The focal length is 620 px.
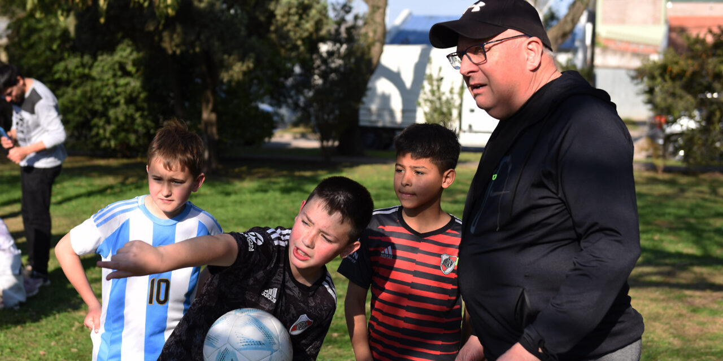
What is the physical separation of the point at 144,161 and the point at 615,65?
131 feet

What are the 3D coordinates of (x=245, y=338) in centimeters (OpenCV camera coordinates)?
(-47, 64, 252)

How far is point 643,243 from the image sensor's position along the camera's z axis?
950cm

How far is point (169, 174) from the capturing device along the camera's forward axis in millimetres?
3256

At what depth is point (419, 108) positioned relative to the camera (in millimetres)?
23812

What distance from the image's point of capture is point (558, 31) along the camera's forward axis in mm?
20375

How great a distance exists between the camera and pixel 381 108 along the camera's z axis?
24906mm

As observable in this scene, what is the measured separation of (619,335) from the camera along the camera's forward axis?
2029mm

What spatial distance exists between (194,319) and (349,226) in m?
0.80

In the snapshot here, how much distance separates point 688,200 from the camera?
43.3ft

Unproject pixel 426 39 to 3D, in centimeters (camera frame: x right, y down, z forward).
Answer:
(348, -754, 3322)

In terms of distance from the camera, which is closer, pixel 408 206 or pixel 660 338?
pixel 408 206

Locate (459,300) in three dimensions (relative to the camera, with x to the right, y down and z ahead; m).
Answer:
(0.50, 0.61, 3.18)

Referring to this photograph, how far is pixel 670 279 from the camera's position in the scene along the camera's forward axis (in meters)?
7.71

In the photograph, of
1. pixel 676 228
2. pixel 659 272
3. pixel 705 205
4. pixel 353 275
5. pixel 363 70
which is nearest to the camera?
pixel 353 275

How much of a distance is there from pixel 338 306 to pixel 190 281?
3.31 meters

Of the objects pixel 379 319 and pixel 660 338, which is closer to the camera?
pixel 379 319

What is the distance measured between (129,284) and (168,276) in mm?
194

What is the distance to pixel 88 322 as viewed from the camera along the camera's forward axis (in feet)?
10.3

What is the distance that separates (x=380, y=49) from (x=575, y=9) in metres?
6.45

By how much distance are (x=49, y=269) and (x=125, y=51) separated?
11.5 metres

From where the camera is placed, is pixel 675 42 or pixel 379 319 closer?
pixel 379 319

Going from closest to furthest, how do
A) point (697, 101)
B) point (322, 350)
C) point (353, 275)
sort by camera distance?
1. point (353, 275)
2. point (322, 350)
3. point (697, 101)
